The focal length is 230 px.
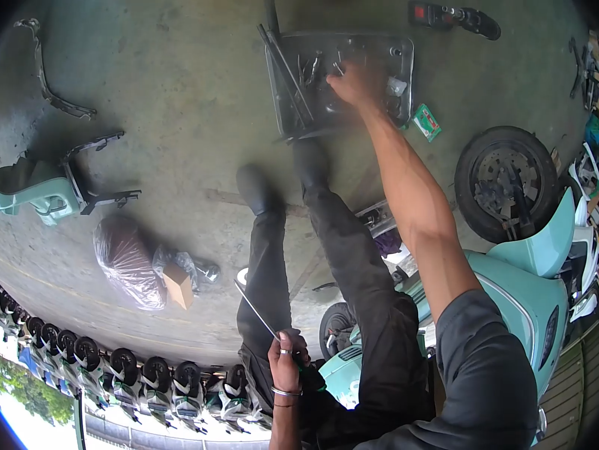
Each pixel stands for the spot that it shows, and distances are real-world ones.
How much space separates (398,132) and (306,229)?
0.641 metres

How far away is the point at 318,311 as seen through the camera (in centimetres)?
159.5

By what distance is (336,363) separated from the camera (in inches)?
38.31

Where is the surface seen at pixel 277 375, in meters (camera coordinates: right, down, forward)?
(-0.039, 0.267, 0.347)

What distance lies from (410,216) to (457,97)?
0.656 m

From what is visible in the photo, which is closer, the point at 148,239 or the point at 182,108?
the point at 182,108

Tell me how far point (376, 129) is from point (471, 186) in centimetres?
63.2

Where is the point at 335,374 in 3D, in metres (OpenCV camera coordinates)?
(0.175, 0.727, 0.950)

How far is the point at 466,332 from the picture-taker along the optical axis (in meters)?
0.158

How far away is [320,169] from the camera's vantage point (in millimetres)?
671

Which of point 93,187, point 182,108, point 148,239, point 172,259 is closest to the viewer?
point 182,108

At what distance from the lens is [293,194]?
2.666 feet

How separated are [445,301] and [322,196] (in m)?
0.458

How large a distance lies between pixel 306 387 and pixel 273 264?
318mm

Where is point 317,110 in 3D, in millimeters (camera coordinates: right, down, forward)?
(48, -300, 555)

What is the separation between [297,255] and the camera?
1.041 meters

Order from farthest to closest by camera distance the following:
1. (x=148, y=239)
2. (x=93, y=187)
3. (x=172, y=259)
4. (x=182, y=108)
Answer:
(x=172, y=259)
(x=148, y=239)
(x=93, y=187)
(x=182, y=108)

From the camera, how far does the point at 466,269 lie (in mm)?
201

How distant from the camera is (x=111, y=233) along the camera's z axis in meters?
0.633

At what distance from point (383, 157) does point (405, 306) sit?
263mm

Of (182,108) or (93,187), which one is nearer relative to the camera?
(182,108)

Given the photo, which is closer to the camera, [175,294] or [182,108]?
[182,108]

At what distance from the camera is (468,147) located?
700 millimetres
